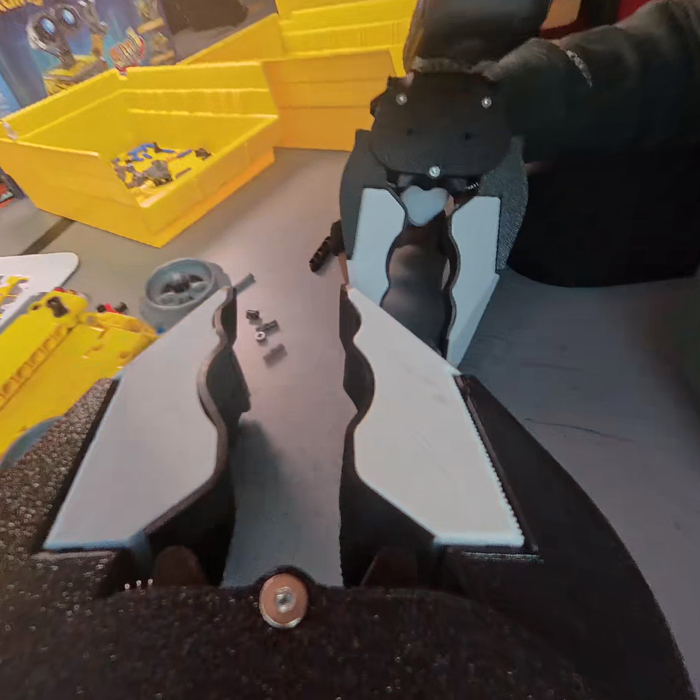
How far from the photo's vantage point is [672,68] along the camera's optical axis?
30.5cm

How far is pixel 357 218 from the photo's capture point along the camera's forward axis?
22.9cm

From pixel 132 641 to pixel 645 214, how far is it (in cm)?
34.9

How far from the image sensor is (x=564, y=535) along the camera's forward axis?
0.07m

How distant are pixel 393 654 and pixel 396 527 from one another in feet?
0.07

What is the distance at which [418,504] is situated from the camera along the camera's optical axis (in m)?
0.07

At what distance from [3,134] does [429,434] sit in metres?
0.63

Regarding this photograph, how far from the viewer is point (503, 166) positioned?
228 millimetres

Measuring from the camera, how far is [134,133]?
57.1cm

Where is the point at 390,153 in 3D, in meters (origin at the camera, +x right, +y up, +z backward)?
(0.019, 0.106, -0.225)

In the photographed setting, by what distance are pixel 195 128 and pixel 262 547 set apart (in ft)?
1.71

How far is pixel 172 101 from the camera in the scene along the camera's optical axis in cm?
50.2

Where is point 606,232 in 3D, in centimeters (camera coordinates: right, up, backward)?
(15.9, 7.6, -28.9)

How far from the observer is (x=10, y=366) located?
6.38 inches

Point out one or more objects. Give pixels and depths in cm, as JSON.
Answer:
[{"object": "bigger grey wheel", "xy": [181, 287], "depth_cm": 16.3}, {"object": "yellow model", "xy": [23, 381], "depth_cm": 16.6}]
